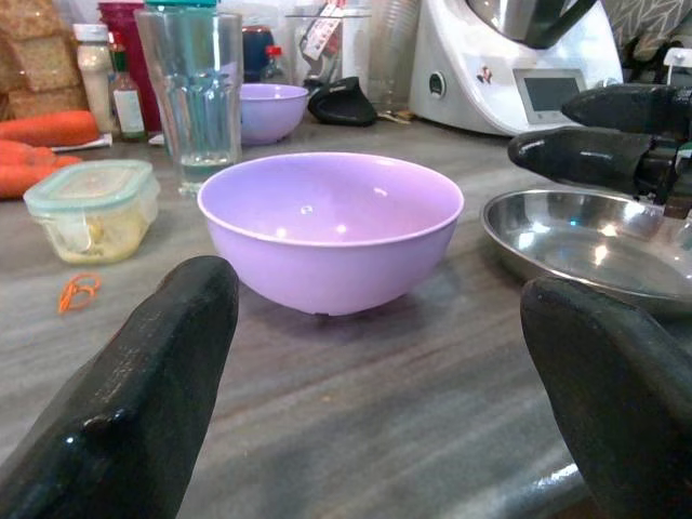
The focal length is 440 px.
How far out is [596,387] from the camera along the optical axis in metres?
0.07

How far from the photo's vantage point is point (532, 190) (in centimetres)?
31.9

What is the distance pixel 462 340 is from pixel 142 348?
0.18 meters

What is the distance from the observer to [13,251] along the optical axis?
295 millimetres

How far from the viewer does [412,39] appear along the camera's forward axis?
2.348 ft

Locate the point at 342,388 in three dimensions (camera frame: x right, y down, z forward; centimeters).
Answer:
(-0.3, 5.8, 19.0)

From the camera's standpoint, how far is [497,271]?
27.9 centimetres

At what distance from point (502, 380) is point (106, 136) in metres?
0.55

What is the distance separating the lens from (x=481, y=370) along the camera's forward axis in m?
0.20

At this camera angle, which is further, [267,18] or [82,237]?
[267,18]

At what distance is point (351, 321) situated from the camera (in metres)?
0.23

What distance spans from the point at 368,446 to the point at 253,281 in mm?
91

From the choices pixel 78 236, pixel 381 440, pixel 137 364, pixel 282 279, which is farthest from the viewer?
pixel 78 236

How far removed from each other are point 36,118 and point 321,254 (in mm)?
496

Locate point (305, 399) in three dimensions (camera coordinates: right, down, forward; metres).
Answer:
(-0.019, 0.060, 0.184)

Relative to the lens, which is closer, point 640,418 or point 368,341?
point 640,418

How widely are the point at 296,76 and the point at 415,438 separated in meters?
0.64

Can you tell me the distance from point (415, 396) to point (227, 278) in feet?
0.40

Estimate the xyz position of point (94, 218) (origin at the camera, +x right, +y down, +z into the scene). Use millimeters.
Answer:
(-155, -23, 264)

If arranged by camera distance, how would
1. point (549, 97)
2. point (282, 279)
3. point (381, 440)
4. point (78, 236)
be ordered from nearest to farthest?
1. point (381, 440)
2. point (282, 279)
3. point (78, 236)
4. point (549, 97)

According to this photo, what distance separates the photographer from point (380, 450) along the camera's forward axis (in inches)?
6.43

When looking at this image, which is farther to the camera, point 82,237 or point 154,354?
point 82,237

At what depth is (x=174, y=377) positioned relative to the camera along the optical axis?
65 mm
